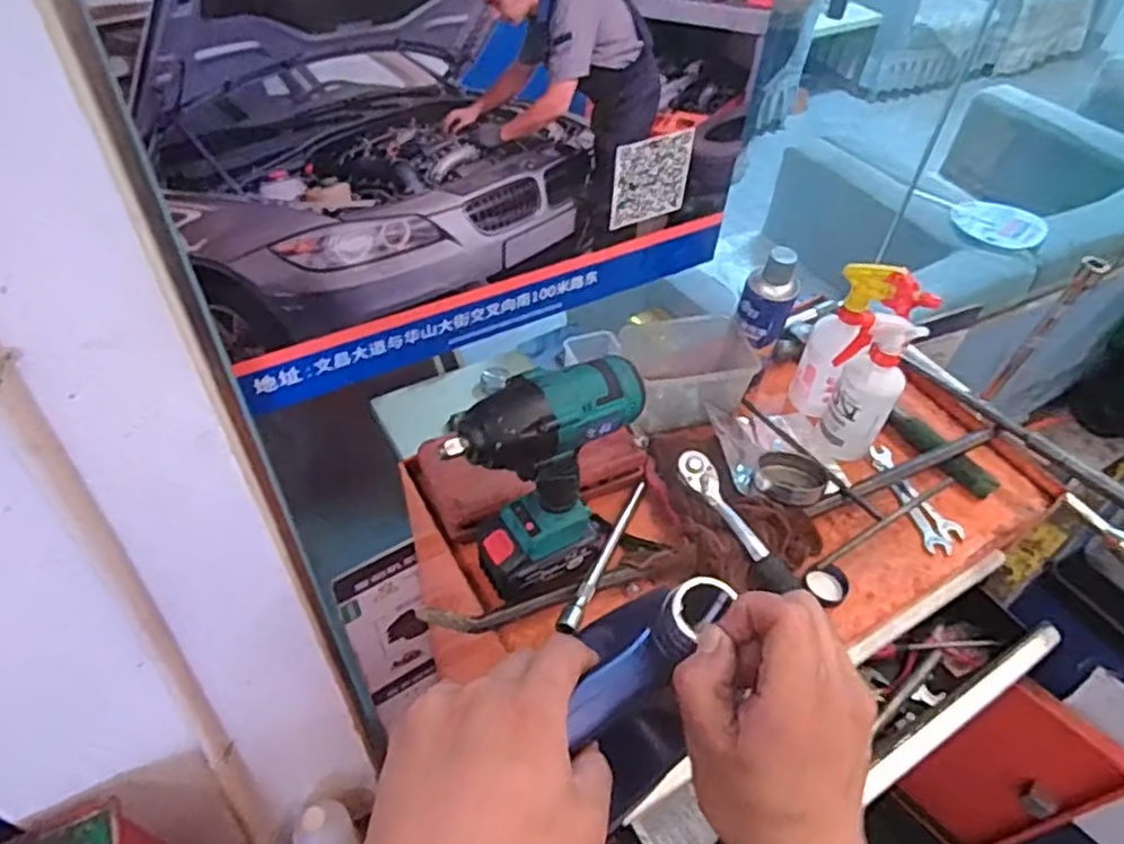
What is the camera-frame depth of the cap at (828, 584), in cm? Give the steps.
Opposite edges: (810, 568), (842, 602)
Real size across the view ≈ 5.1 cm
Size in pixels = √((842 − 810)² + (602 − 568)²) = 47 px
Focal length ≈ 730 px
Depth = focal length × real size / size in pixels = 730 × 5.1 / 47 = 79.2 cm
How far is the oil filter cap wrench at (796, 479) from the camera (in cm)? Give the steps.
Opposite edges: (755, 479), (829, 479)
Real size across the view ≈ 8.7 cm
Size in pixels = 829 − 755 = 74 px
Depth = focal length × real size / size in pixels = 730 × 8.7 / 74 = 85.8 cm
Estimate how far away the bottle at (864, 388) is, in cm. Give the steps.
Opposite edges: (901, 318), (834, 462)
Real size across the view ≈ 18.6 cm
Size in pixels = √((901 − 834)² + (462 − 318)²) = 159 px
Depth = focal length × real size / size in pixels = 730 × 18.6 / 159 = 85.4 cm
